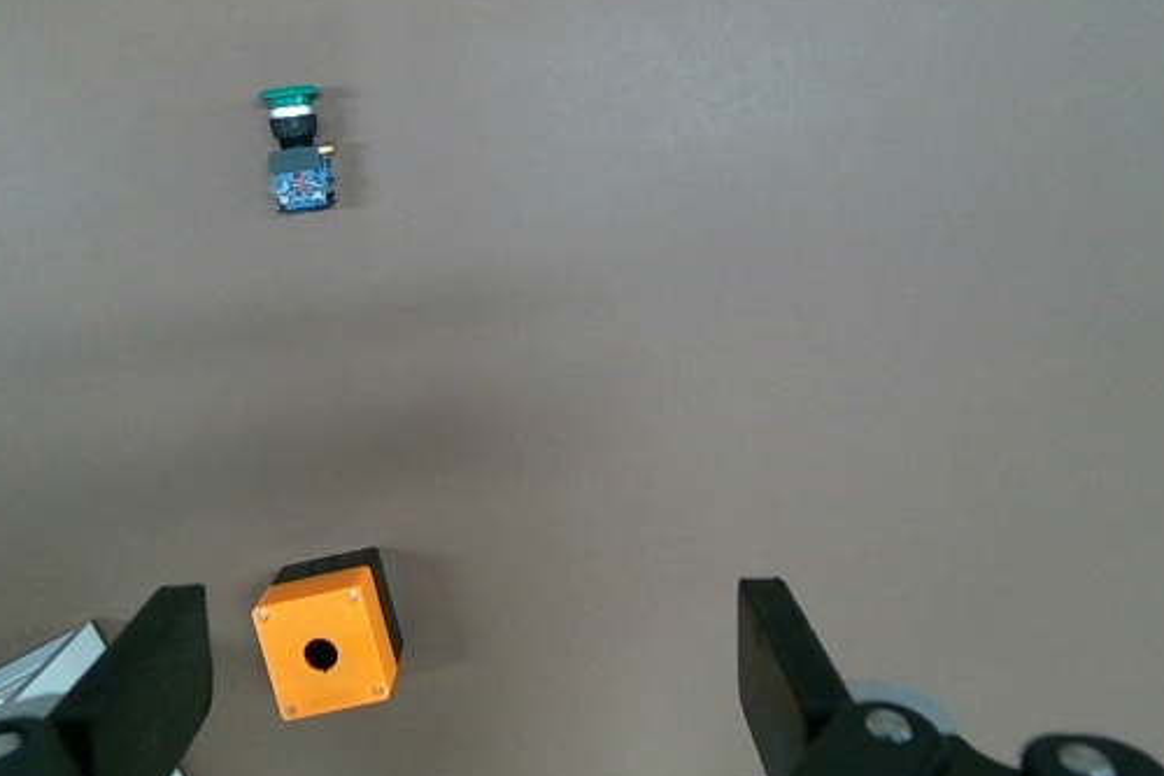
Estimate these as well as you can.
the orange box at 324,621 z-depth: 57.0 cm
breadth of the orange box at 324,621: 8.8 cm
